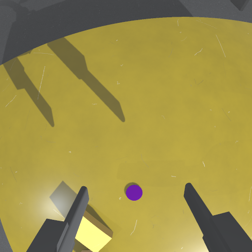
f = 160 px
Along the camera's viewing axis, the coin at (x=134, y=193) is 19 cm out.
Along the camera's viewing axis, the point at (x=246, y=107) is 23 cm out.
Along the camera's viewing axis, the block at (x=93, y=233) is 16 cm out.
